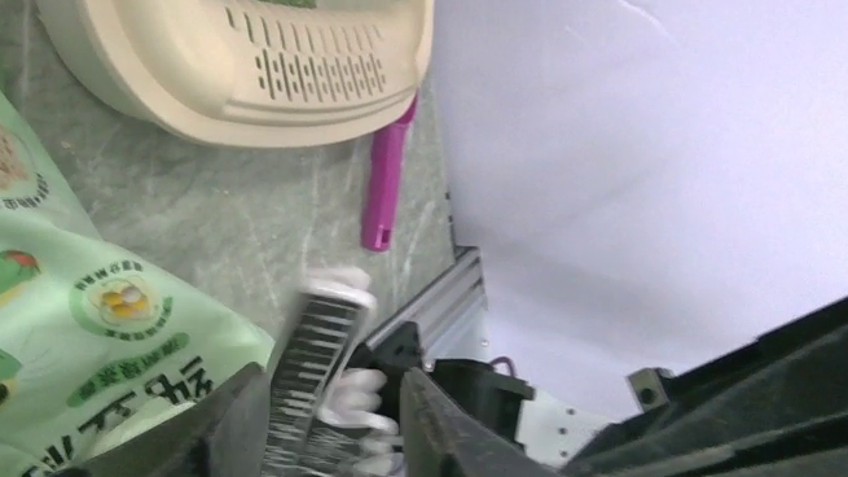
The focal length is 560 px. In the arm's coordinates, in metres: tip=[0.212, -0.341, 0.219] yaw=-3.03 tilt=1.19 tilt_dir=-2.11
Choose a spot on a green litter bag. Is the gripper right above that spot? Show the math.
Green litter bag: pixel (1, 331)
Where the gripper would land: (78, 342)
Gap right in the picture ≈ -0.028 m
Gap up in the picture ≈ 0.006 m
Picture right, in the arm's axes = (cos(yaw), sin(yaw)) = (cos(-3.03), sin(-3.03)) = (-0.994, -0.111)
Picture up, in the arm's axes = (-sin(yaw), cos(yaw)) = (0.111, -0.994)
Move = gap right × picture right + gap up × picture up = -0.028 × (-0.994, -0.111) + 0.006 × (0.111, -0.994) = (0.028, -0.003) m
New position = tip + move = (0.212, -0.341) + (0.028, -0.003) = (0.240, -0.344) m
Length of the move = √(0.028² + (-0.003)²) = 0.028 m
Lined up (within 0.02 m)? 0.028 ≥ 0.02, so no
